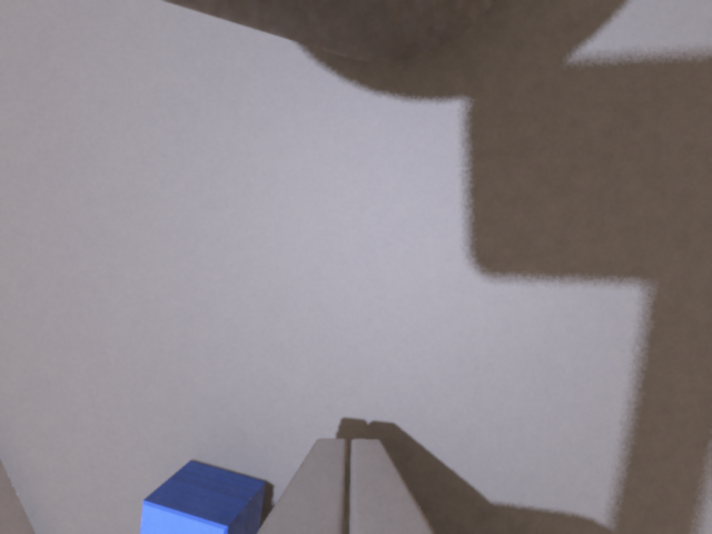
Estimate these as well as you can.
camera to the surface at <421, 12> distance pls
3.1 inches
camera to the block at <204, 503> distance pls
5.0 inches
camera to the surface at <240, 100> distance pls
5.1 inches
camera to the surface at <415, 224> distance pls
4.8 inches
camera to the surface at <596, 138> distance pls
4.4 inches
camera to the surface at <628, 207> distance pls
4.4 inches
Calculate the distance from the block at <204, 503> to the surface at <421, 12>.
4.4 inches
